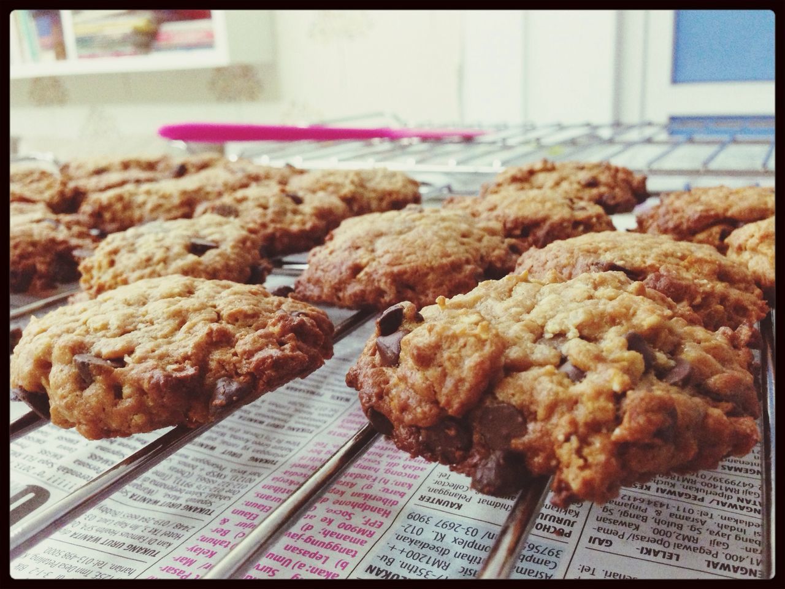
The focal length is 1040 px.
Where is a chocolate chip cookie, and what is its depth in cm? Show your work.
Position in the image: (560, 384)
Opposite edges: (349, 372), (757, 400)
Apparent span = √((757 − 349)² + (400 − 372)²) = 409 px
Physical span ≈ 6.9 cm
Depth = focal length × physical span ÷ apparent span = 1040 × 6.9 ÷ 409 = 17.5 cm
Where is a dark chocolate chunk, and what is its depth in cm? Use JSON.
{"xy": [500, 473], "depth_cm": 17.1}
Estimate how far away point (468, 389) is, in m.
0.175
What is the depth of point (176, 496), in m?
0.199
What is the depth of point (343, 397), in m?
0.228
